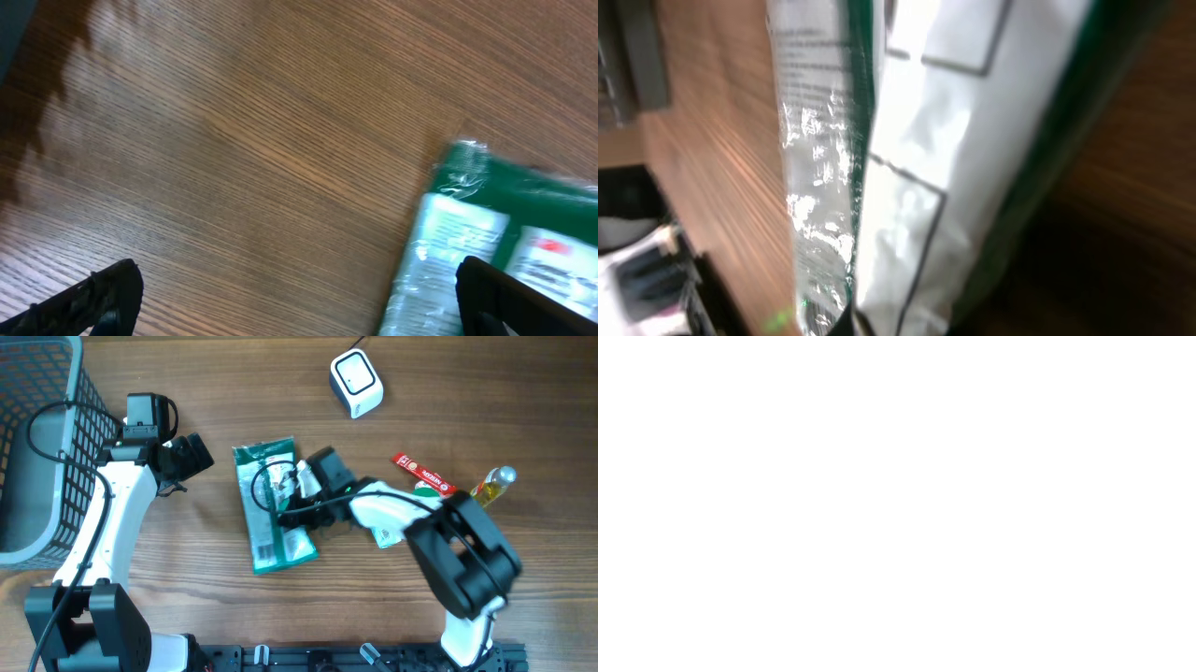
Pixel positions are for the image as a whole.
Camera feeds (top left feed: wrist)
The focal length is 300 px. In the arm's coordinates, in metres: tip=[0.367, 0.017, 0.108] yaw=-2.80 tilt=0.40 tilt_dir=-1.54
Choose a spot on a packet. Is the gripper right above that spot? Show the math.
Packet: at (486, 244)
Going straight down, the gripper lands at: (276, 202)
Gap right in the picture ≈ 0.160 m
Gap up in the picture ≈ -0.034 m
Picture right, in the arm's axes = (cos(yaw), sin(yaw)) = (cos(-2.80), sin(-2.80)) = (-0.942, -0.335)
Picture up, in the arm's axes = (-sin(yaw), cos(yaw)) = (0.335, -0.942)
Move = gap right · picture right + gap up · picture up = 0.160 · (-0.942, -0.335) + (-0.034) · (0.335, -0.942) = (-0.162, -0.022) m
Target = tip + move = (0.367, 0.017) + (-0.162, -0.022) = (0.205, -0.005) m
Distance to move = √((-0.162)² + (-0.022)²) = 0.163 m
Lined up (within 0.02 m)? 0.163 ≥ 0.02, so no
